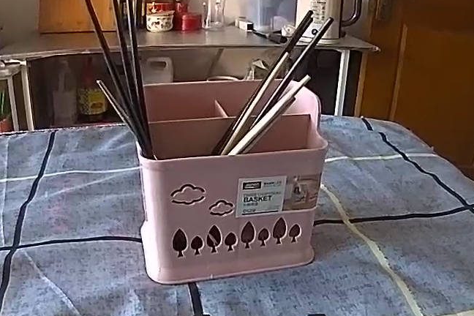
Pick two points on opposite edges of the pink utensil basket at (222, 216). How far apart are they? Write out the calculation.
True size ≈ 14.0 cm
Edges: (142, 183), (320, 181)
Size in the image = √((320 − 142)² + (183 − 181)²) = 178 px
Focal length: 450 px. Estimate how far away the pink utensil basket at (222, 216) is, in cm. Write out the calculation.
Depth = focal length × true size ÷ size in the image = 450 × 14.0 ÷ 178 = 35.4 cm
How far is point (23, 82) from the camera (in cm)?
115.3
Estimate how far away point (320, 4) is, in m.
1.274
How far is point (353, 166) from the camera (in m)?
0.578
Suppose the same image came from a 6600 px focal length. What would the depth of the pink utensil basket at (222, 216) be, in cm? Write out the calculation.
Depth = focal length × true size ÷ size in the image = 6600 × 14.0 ÷ 178 = 519.1 cm
